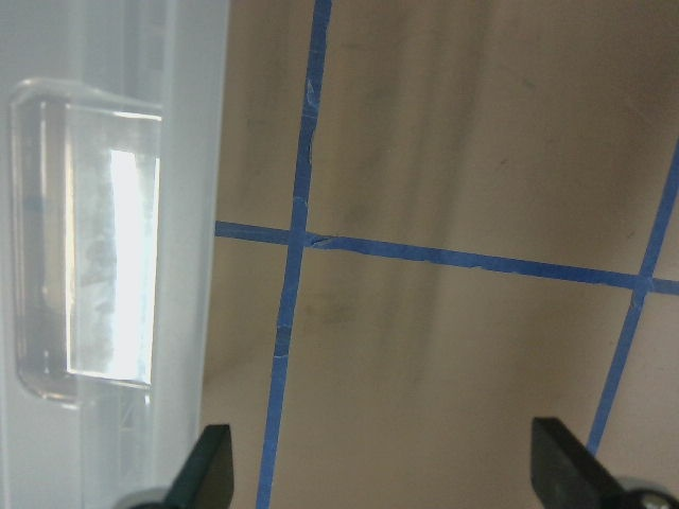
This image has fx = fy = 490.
range to the spot at [543, 181]	31.5 cm
the spot at [585, 378] depth from viewpoint	35.2 cm
lens-to-spot at [638, 385] distance	35.5 cm
the spot at [279, 410] depth estimate	34.9 cm
viewer distance to the spot at [615, 266]	33.1 cm
the spot at [286, 220] depth estimate	31.5 cm
the spot at [367, 262] z distance from camera	32.4 cm
